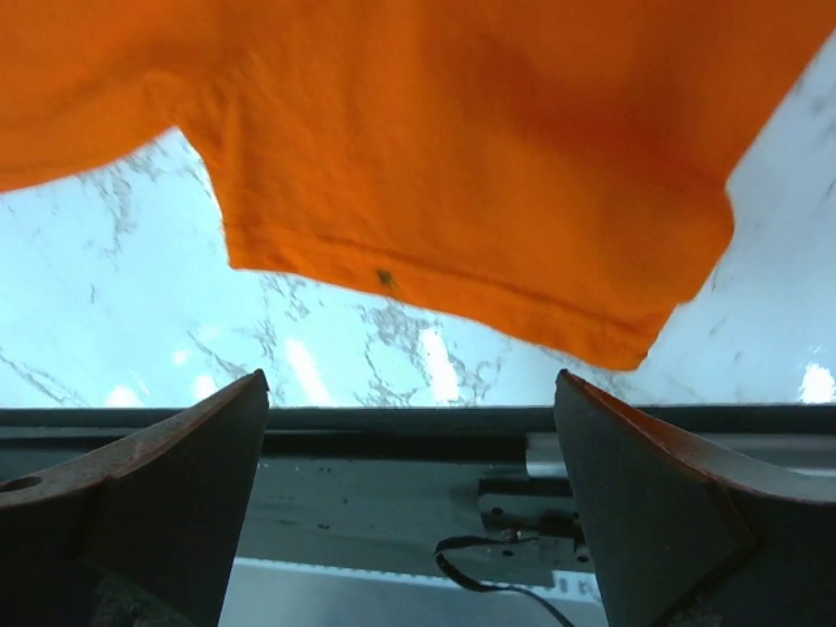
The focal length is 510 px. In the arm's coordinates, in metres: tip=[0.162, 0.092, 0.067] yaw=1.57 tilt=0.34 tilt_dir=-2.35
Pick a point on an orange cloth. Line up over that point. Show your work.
Orange cloth: pixel (506, 163)
Spot straight below the gripper: (447, 280)
Error right in the picture ≈ 0.018 m
Error up in the picture ≈ 0.048 m
Picture right, in the arm's axes = (cos(yaw), sin(yaw)) = (cos(1.57), sin(1.57)) = (0.001, 1.000)
Picture up, in the arm's axes = (-sin(yaw), cos(yaw)) = (-1.000, 0.001)
Move = error right * picture right + error up * picture up = 0.018 * (0.001, 1.000) + 0.048 * (-1.000, 0.001) = (-0.048, 0.018) m
New position = tip + move = (0.162, 0.092) + (-0.048, 0.018) = (0.114, 0.110) m
Length of the move = sqrt((-0.048)^2 + 0.018^2) = 0.051 m
Lined up already (within 0.02 m)? 0.051 >= 0.02, so no
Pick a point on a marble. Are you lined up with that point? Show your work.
Marble: pixel (126, 310)
Spot straight below the gripper: (447, 280)
Error right in the picture ≈ -0.160 m
Error up in the picture ≈ -0.040 m
Picture right, in the arm's axes = (cos(yaw), sin(yaw)) = (cos(1.57), sin(1.57)) = (0.001, 1.000)
Picture up, in the arm's axes = (-sin(yaw), cos(yaw)) = (-1.000, 0.001)
Move = error right * picture right + error up * picture up = -0.160 * (0.001, 1.000) + (-0.040) * (-1.000, 0.001) = (0.040, -0.160) m
New position = tip + move = (0.162, 0.092) + (0.040, -0.160) = (0.202, -0.068) m
Length of the move = sqrt(0.040^2 + (-0.160)^2) = 0.165 m
Lined up (within 0.02 m)? 0.165 >= 0.02, so no
